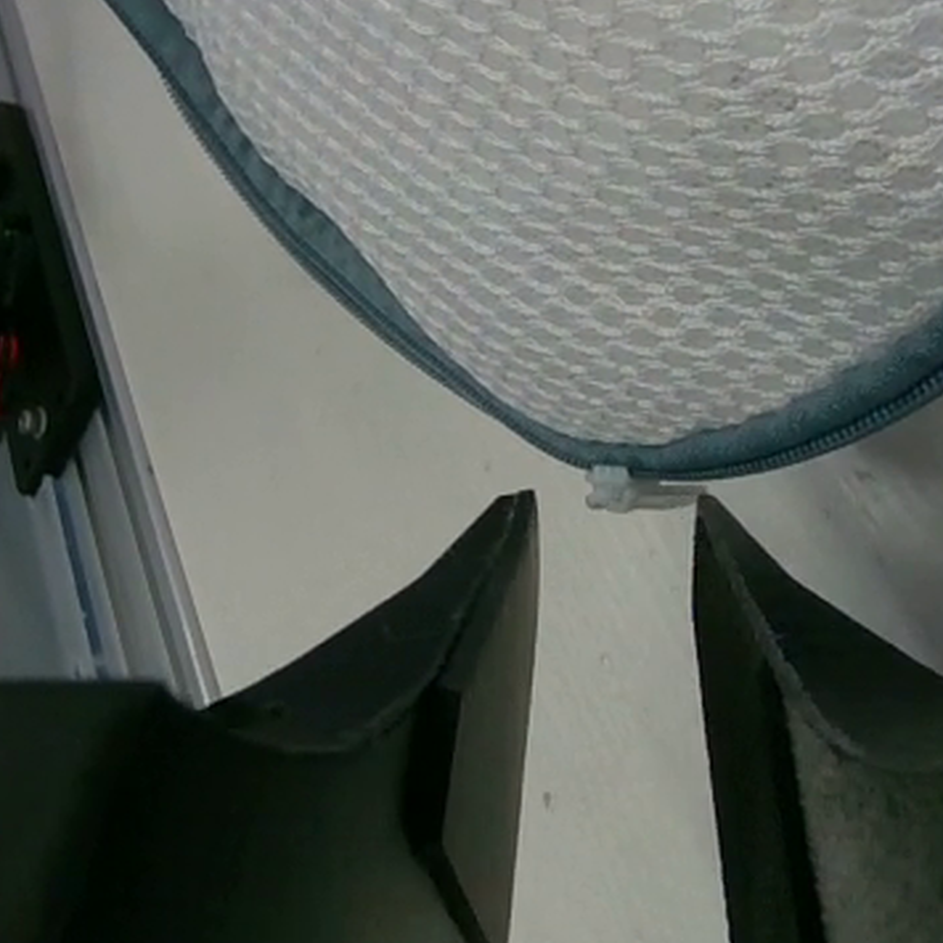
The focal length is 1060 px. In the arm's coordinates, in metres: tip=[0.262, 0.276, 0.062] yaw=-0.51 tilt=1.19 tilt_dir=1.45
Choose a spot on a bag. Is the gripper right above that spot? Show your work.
Bag: pixel (729, 80)
Spot straight below the gripper: (798, 515)
Gap right in the image ≈ 0.061 m, after correcting for the viewing angle (in raw pixels, the point is left of the landing spot)
Gap up in the image ≈ 0.028 m
Image right, in the arm's axes = (cos(yaw), sin(yaw)) = (cos(-0.51), sin(-0.51)) = (0.873, -0.488)
Image up, in the arm's axes = (-sin(yaw), cos(yaw)) = (0.488, 0.873)
Move = gap right · image right + gap up · image up = 0.061 · (0.873, -0.488) + 0.028 · (0.488, 0.873) = (0.067, -0.005) m
New position = tip + move = (0.262, 0.276) + (0.067, -0.005) = (0.329, 0.271) m
Length of the move = √(0.067² + (-0.005)²) = 0.067 m
Lined up (within 0.02 m)? 0.067 ≥ 0.02, so no
